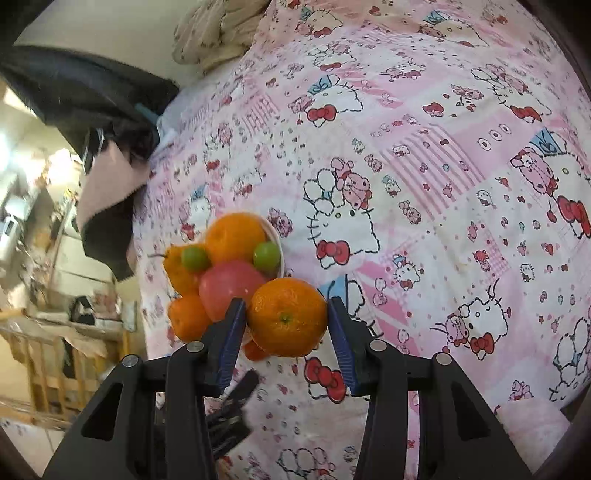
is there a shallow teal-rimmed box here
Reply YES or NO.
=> NO.
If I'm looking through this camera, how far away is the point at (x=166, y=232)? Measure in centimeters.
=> 48 centimetres.
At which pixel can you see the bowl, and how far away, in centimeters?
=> (x=275, y=236), 28 centimetres
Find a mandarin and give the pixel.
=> (x=288, y=317)
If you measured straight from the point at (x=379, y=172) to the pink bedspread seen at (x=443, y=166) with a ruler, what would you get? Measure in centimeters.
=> 8 centimetres.
